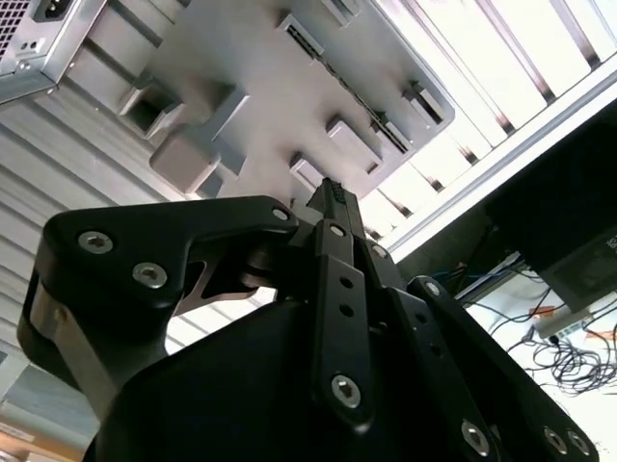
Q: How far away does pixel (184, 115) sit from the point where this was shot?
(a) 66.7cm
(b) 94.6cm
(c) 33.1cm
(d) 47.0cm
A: (c)
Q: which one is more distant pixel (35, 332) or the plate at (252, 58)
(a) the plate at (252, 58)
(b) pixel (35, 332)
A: (a)
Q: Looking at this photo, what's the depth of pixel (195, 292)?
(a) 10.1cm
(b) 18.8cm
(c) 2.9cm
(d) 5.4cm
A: (a)
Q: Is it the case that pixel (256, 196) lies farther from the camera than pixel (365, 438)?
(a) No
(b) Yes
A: (b)
